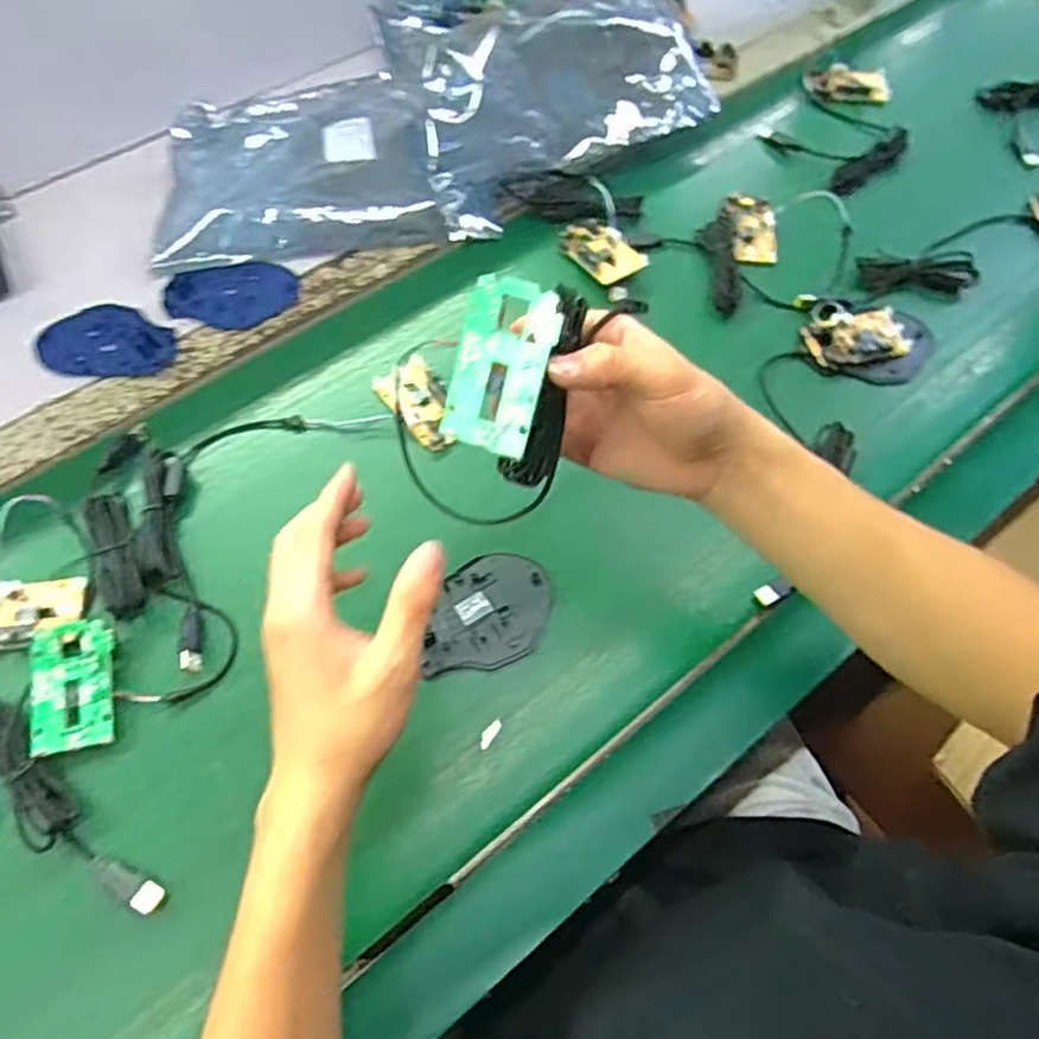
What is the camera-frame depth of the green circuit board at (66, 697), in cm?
46.4
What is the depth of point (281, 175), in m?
0.652
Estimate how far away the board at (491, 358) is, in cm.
35.2
